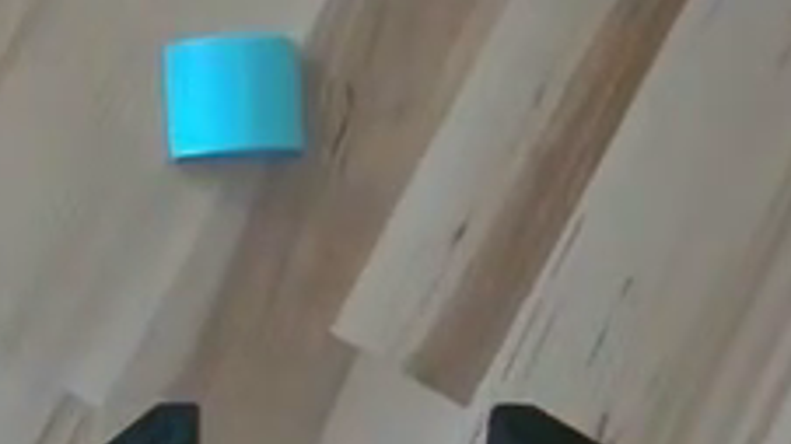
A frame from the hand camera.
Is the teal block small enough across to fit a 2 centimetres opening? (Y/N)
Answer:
N
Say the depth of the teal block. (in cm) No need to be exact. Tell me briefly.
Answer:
Roughly 30 centimetres.
